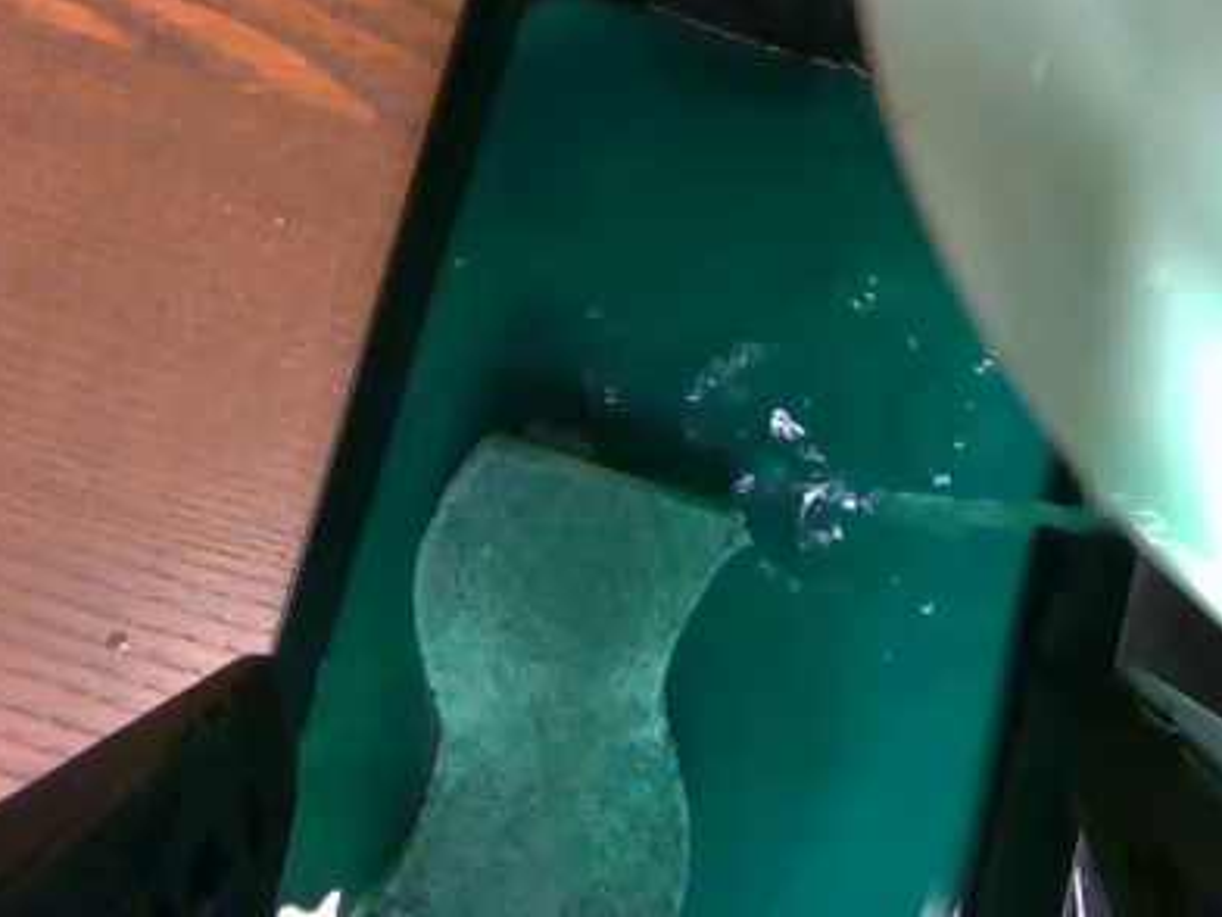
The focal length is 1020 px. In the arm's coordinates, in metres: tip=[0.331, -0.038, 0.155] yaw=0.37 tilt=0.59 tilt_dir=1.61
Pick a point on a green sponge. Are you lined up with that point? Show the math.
Green sponge: at (572, 669)
Where the gripper would land: (552, 563)
Offset right in the image: about 0.005 m
Offset up in the image: about -0.024 m
Image right, in the arm's axes = (cos(yaw), sin(yaw)) = (cos(0.37), sin(0.37)) = (0.932, 0.362)
Image up, in the arm's axes = (-sin(yaw), cos(yaw)) = (-0.362, 0.932)
Move = offset right * image right + offset up * image up = 0.005 * (0.932, 0.362) + (-0.024) * (-0.362, 0.932) = (0.013, -0.021) m
Target = tip + move = (0.331, -0.038) + (0.013, -0.021) = (0.344, -0.059) m
Distance to move = sqrt(0.013^2 + (-0.021)^2) = 0.025 m
Lined up (within 0.02 m)? 0.025 >= 0.02, so no
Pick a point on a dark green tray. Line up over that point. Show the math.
Dark green tray: at (397, 388)
Where the gripper would land: (552, 563)
Offset right in the image: about -0.037 m
Offset up in the image: about 0.040 m
Image right, in the arm's axes = (cos(yaw), sin(yaw)) = (cos(0.37), sin(0.37)) = (0.932, 0.362)
Image up, in the arm's axes = (-sin(yaw), cos(yaw)) = (-0.362, 0.932)
Move = offset right * image right + offset up * image up = -0.037 * (0.932, 0.362) + 0.040 * (-0.362, 0.932) = (-0.049, 0.024) m
Target = tip + move = (0.331, -0.038) + (-0.049, 0.024) = (0.282, -0.014) m
Distance to move = sqrt((-0.049)^2 + 0.024^2) = 0.055 m
Lined up before the move (within 0.02 m)? 0.055 >= 0.02, so no
